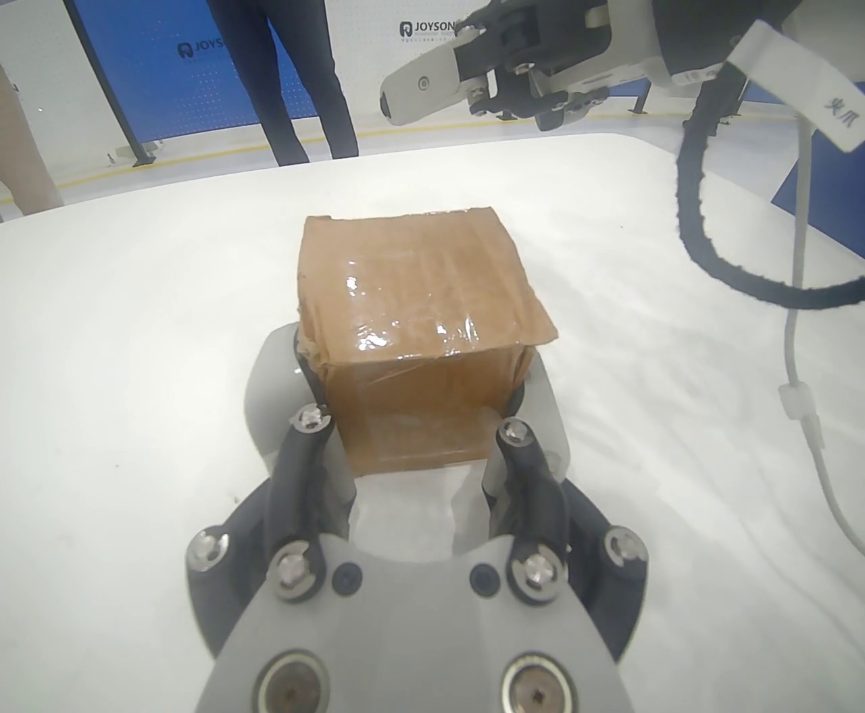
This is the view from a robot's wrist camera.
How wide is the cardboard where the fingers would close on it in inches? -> 3.0 inches.
